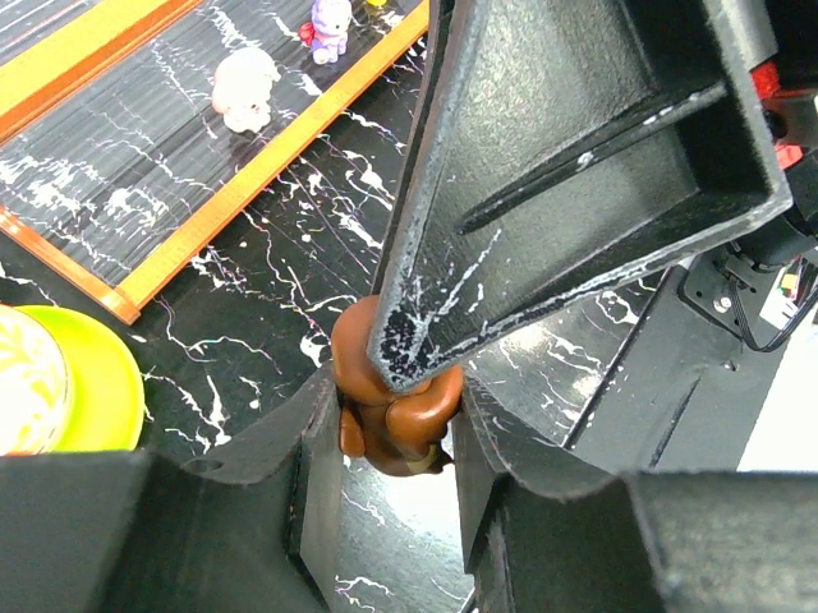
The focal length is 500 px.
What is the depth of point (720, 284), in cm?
43.7
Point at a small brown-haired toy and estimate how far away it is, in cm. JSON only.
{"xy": [396, 431], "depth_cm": 11.0}
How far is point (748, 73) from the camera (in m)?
0.075
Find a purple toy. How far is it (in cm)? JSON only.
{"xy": [325, 35], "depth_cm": 41.5}
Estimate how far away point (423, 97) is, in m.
0.117
